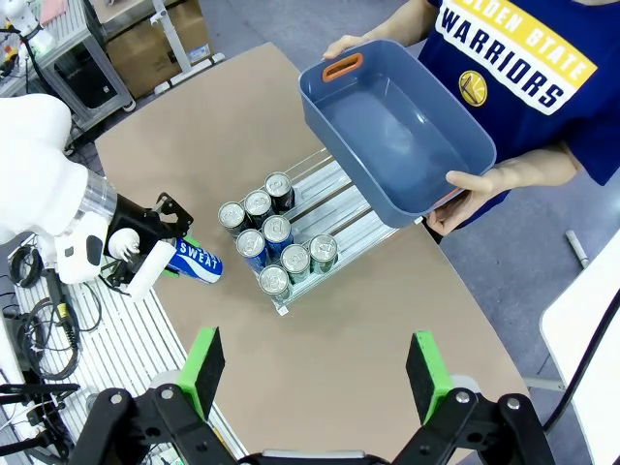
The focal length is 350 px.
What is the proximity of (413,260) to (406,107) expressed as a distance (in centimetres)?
33.6

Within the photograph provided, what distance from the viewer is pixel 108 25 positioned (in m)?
1.604

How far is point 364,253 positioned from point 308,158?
0.261m

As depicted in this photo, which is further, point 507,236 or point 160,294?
point 507,236

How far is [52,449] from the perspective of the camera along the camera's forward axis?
689 millimetres

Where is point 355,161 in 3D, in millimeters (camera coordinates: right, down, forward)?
(63, -110, 471)

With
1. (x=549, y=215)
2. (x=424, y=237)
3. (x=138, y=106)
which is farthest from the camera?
(x=138, y=106)

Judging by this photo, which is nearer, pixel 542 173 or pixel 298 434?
pixel 542 173

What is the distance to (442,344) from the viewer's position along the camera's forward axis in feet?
2.284

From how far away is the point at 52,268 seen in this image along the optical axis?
0.837 meters

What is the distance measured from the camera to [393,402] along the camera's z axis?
0.666 meters

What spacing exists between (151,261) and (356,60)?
435 mm

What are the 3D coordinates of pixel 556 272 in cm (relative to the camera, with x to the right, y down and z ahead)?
(140.4, 17.8, 162.9)

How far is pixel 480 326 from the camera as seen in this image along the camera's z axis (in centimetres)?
70.3

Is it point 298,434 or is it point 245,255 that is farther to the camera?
point 298,434

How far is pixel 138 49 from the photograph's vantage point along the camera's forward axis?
157.1cm

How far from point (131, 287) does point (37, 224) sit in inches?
5.12

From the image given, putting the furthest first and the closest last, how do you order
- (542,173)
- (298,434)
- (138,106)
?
1. (138,106)
2. (298,434)
3. (542,173)

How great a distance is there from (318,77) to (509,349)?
1.654 meters

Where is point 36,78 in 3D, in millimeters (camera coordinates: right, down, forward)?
(-1402, -835, 1253)

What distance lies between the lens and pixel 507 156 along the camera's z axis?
543 mm

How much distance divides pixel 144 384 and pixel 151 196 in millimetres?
493

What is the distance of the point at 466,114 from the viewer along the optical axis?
0.463m
